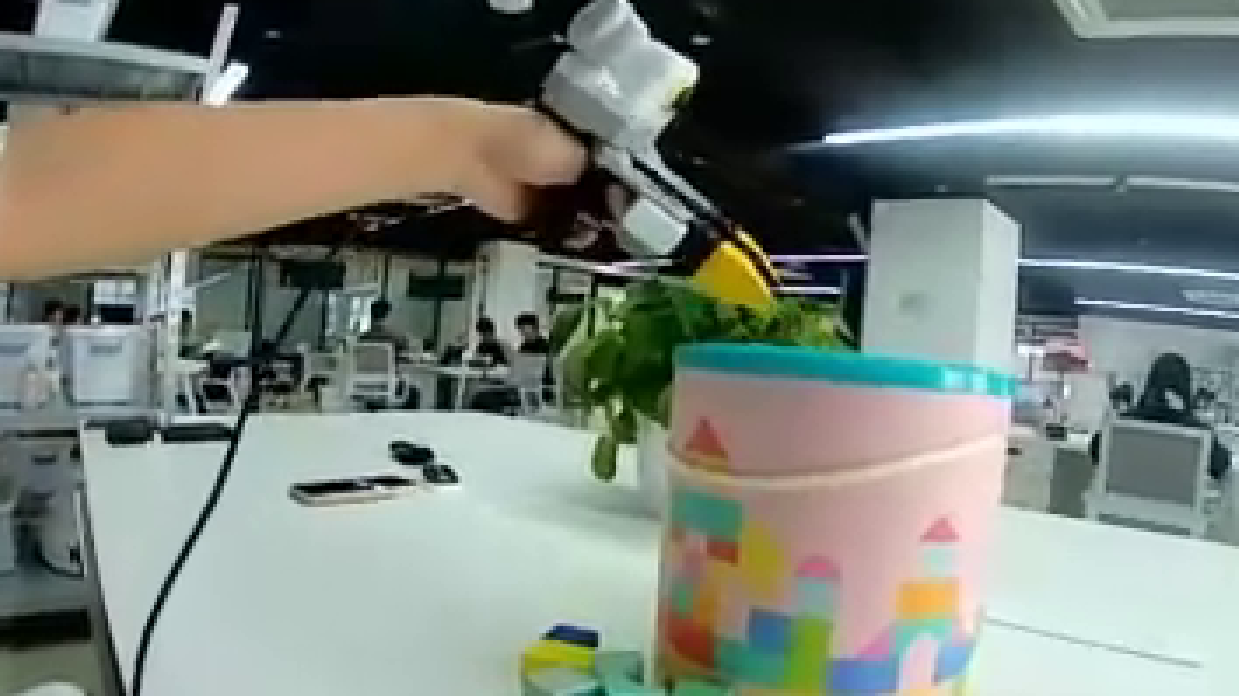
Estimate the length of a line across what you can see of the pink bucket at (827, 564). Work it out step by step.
Actual span ≈ 17.5 cm
Edge pixels: (662, 535), (987, 562)
Span in pixels = √((987 − 662)² + (562 − 535)²) = 326 px
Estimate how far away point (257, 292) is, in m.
4.846
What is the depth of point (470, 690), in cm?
38.5
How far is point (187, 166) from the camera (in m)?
0.284
